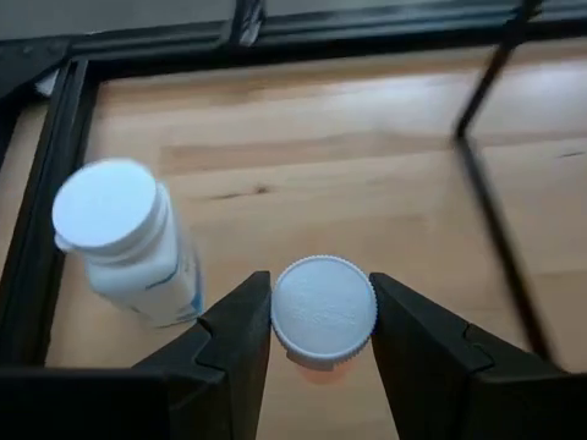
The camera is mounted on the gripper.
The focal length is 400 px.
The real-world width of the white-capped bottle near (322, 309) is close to 1.1 inches.
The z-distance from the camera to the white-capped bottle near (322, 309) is 3.8 inches.
